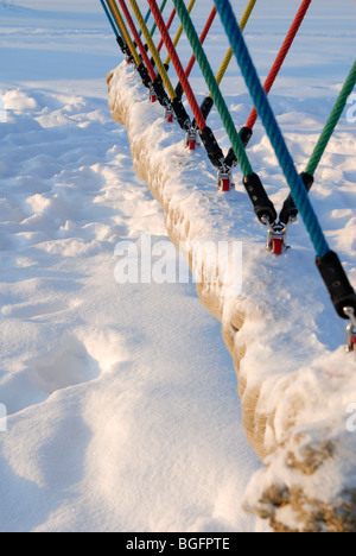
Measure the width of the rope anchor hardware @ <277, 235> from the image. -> 46 mm
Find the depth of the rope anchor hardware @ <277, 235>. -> 1935 mm
